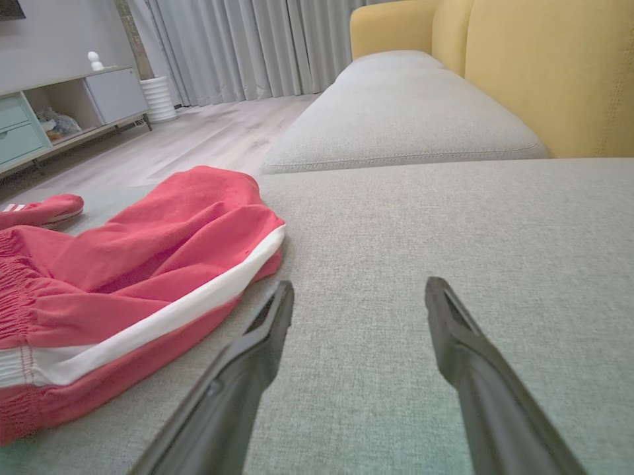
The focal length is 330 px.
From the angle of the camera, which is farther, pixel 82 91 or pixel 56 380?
pixel 82 91

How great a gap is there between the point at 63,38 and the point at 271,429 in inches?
133.62

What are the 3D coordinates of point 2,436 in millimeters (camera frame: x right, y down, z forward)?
(-155, 98, 162)

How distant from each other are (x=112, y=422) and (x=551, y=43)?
0.833 meters

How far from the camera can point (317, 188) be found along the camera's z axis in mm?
376

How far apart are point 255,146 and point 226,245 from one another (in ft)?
6.292

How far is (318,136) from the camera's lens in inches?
26.56

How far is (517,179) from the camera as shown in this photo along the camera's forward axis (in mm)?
327

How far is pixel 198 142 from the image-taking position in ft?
7.750

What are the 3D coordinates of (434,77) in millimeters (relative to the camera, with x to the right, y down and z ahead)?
(403, -547, 1116)

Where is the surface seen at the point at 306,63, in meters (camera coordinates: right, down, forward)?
(-0.098, -1.739, 3.435)

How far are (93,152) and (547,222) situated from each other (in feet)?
9.839

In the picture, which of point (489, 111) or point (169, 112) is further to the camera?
point (169, 112)

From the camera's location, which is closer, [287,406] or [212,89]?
[287,406]

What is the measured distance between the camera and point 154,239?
0.228m

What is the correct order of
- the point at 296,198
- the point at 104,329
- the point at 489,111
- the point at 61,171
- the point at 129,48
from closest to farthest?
the point at 104,329 < the point at 296,198 < the point at 489,111 < the point at 61,171 < the point at 129,48

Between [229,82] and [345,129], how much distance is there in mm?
3432

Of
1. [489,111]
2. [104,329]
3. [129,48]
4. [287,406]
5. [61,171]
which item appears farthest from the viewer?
[129,48]

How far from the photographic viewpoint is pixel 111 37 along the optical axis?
299.6cm

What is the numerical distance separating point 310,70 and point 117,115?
1.821m

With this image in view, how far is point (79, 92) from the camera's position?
2.406m

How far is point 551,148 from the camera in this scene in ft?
1.899

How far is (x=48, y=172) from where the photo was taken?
89.86 inches
